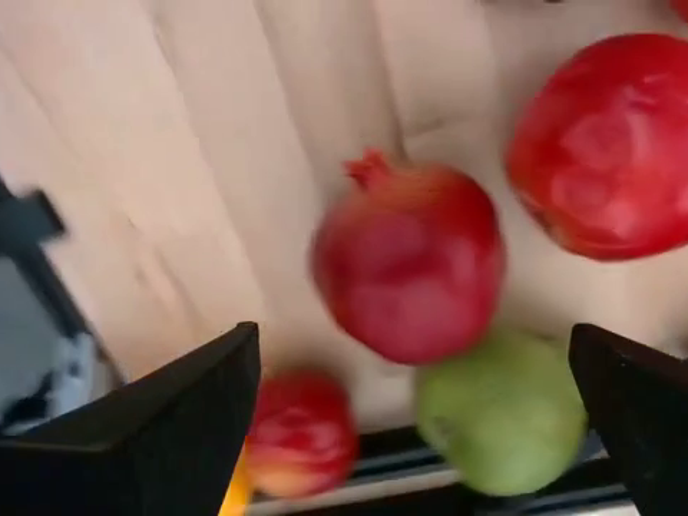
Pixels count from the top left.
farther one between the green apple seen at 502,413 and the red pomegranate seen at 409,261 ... The green apple.
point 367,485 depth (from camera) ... 27.7 centimetres.
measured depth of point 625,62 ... 14.0 centimetres.
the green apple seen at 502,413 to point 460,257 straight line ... 7.4 centimetres.
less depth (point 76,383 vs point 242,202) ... Point 242,202.
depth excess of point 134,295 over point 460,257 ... 9.2 centimetres.
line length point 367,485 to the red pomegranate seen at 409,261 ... 18.6 centimetres.
